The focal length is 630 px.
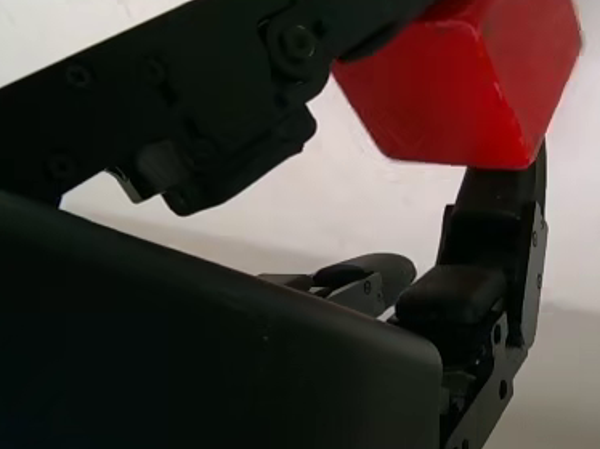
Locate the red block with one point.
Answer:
(466,61)

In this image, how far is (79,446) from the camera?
58mm

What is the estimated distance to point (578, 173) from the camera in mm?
383

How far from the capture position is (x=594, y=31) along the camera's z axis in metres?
0.260

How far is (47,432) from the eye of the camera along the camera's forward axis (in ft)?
0.186
